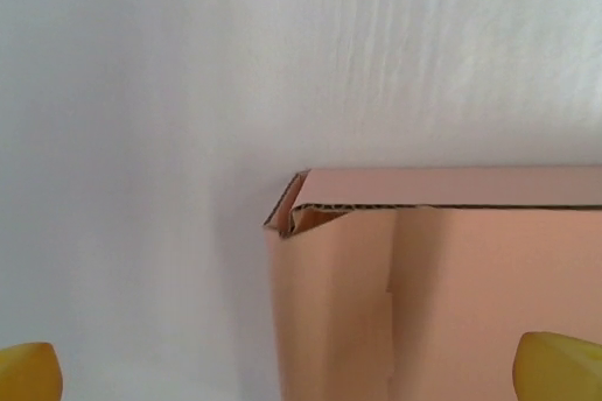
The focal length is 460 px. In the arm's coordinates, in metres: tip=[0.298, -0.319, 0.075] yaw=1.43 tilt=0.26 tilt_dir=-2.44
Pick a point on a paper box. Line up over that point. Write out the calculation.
Paper box: pixel (460, 300)
Where the gripper would land: (314, 248)
Error right in the picture ≈ 0.046 m
Error up in the picture ≈ -0.014 m
Picture right, in the arm's axes = (cos(yaw), sin(yaw)) = (cos(1.43), sin(1.43)) = (0.140, 0.990)
Picture up, in the arm's axes = (-sin(yaw), cos(yaw)) = (-0.990, 0.140)
Move = error right × picture right + error up × picture up = 0.046 × (0.140, 0.990) + (-0.014) × (-0.990, 0.140) = (0.020, 0.044) m
Target = tip + move = (0.298, -0.319) + (0.020, 0.044) = (0.318, -0.275) m
Length of the move = √(0.020² + 0.044²) = 0.048 m
Lined up before the move (within 0.02 m)? 0.048 ≥ 0.02, so no
